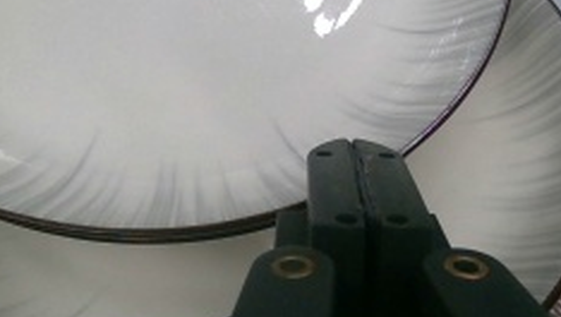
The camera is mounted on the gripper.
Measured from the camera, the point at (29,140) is 15.5 centimeters away.
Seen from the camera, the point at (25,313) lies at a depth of 11.1 centimeters.
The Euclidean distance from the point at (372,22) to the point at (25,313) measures 13.5 centimeters.
